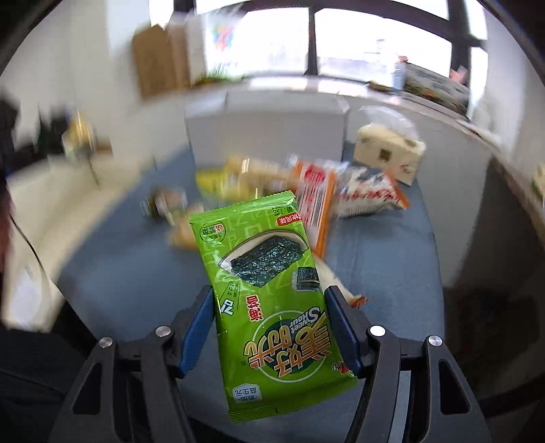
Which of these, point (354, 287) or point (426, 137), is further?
point (426, 137)

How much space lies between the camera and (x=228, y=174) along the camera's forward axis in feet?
0.74

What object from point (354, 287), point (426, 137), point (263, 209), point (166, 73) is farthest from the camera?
point (166, 73)

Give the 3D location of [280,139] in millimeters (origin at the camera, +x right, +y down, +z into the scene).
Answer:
(20, -161, 324)

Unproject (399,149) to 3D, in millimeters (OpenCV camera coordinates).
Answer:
(232, -153, 298)

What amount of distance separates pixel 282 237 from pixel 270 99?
0.46m

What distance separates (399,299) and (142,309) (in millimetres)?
276

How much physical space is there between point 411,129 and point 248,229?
1.162ft

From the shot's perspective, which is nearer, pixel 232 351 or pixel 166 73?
pixel 232 351

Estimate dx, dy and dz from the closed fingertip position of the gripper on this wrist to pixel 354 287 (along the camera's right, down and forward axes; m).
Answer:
(0.088, 0.017, 0.071)

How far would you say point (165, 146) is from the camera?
73.1 cm

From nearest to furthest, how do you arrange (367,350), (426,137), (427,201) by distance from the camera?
(367,350) → (426,137) → (427,201)

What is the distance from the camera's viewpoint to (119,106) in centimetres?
63.7

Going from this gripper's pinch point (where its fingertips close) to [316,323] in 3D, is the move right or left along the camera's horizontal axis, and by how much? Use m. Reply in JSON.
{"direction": "right", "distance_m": 0.024}

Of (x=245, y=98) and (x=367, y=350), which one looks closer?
(x=367, y=350)

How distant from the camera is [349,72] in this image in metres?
0.72

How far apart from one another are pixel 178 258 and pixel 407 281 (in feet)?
0.89

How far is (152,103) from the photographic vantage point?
590 mm

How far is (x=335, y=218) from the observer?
0.883ft

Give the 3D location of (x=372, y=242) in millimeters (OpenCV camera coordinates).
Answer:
(129, 9, 239)

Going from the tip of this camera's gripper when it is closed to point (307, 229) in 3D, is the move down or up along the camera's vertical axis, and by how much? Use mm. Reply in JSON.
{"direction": "up", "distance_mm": 43}

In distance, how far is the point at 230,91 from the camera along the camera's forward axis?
45.0 cm

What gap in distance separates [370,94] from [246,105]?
34.4cm

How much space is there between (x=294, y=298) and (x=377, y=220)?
216mm

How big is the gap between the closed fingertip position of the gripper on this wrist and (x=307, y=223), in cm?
11.4

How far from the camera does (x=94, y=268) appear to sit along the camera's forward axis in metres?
0.23

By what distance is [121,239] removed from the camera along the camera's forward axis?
265 mm
